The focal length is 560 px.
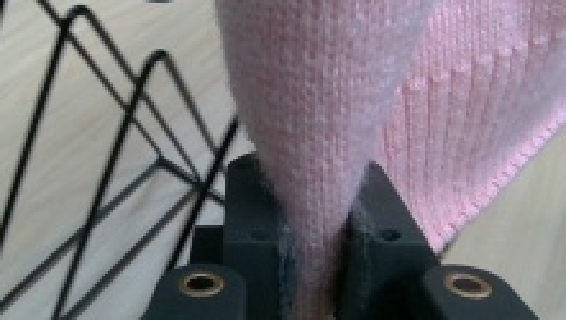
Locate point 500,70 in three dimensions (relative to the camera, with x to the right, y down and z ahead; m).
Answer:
(0.064, -0.027, 0.169)

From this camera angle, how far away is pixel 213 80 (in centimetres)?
43.4

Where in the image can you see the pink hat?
(423, 8)

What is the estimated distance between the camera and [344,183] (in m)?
0.081

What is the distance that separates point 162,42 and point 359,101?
405 millimetres

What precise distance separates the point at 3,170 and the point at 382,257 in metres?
0.322

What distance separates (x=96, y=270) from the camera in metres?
0.308

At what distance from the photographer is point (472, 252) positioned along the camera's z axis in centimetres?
37.3

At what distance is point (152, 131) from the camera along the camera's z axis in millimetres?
385

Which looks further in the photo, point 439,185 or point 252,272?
point 439,185

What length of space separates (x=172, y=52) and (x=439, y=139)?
32.3 cm

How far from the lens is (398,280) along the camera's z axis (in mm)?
80

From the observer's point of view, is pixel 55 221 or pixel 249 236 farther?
pixel 55 221

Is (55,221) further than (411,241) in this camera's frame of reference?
Yes

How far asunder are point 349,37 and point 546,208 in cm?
39.6

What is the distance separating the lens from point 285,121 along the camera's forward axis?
75mm

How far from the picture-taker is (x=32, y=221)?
12.61 inches

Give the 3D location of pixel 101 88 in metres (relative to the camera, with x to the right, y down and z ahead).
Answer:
(-0.135, -0.053, 0.403)
